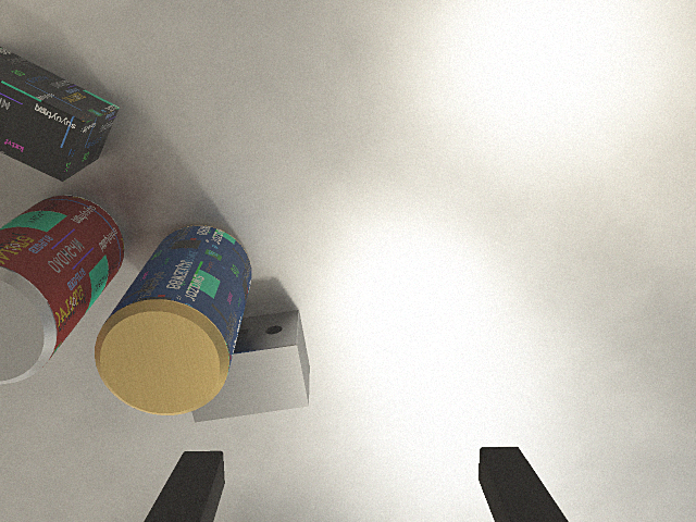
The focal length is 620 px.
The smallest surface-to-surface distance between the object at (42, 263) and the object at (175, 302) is 18 mm.
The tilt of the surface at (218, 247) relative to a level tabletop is 90°.
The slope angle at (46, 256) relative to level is 90°.
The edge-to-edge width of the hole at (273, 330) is 11 mm.
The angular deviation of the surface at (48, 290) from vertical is 0°.
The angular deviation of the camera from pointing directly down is 22°.
